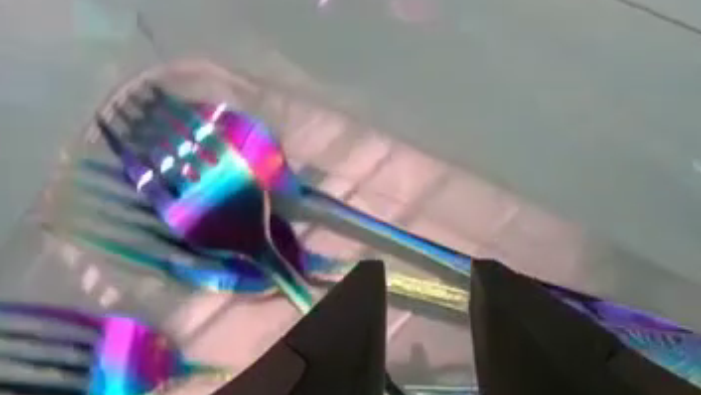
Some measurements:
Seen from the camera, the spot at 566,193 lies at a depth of 0.19 m.
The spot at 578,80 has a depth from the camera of 0.20 m.
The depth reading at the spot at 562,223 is 0.18 m.
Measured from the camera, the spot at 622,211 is 0.19 m away.
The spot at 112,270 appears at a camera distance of 0.18 m.
